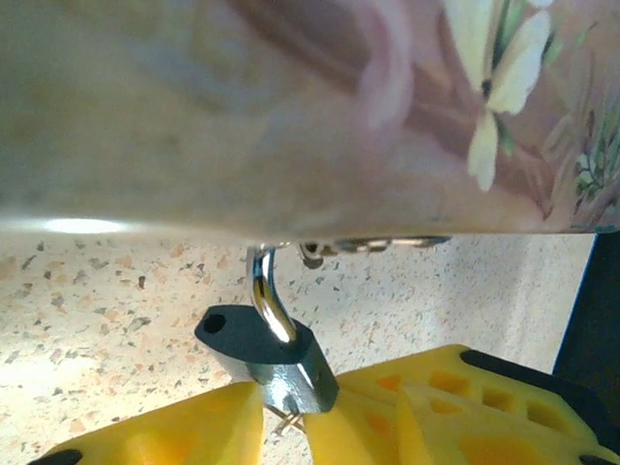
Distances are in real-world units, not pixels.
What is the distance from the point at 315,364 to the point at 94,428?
74 millimetres

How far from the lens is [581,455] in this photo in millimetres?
61

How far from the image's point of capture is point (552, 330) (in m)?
0.49

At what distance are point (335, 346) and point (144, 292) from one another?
0.10 m

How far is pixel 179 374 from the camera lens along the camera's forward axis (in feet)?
0.45

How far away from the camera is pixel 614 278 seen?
1.835 feet

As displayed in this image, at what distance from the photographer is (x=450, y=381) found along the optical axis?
4.28 inches

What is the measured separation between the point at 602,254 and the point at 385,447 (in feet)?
1.98

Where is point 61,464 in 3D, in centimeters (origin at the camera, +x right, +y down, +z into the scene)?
(-3.4, 3.2, 6.1)

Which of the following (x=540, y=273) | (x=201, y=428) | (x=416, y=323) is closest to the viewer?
(x=201, y=428)

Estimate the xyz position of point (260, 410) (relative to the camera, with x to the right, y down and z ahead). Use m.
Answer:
(-0.010, 0.036, 0.089)

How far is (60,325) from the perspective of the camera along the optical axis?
10.7 cm

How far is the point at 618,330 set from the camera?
557 mm

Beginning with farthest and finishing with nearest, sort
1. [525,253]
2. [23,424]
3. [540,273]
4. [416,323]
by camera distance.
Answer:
[540,273] → [525,253] → [416,323] → [23,424]

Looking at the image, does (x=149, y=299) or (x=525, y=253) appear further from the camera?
(x=525, y=253)

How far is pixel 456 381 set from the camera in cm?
10.8

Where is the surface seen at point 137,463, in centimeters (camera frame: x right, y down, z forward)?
(-2.7, 3.6, 6.8)

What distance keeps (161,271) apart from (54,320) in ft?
0.09

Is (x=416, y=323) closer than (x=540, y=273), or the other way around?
(x=416, y=323)

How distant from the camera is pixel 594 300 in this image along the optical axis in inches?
22.69

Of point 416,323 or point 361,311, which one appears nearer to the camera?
point 361,311

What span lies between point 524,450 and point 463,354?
4.9cm

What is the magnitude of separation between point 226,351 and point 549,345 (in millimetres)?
521
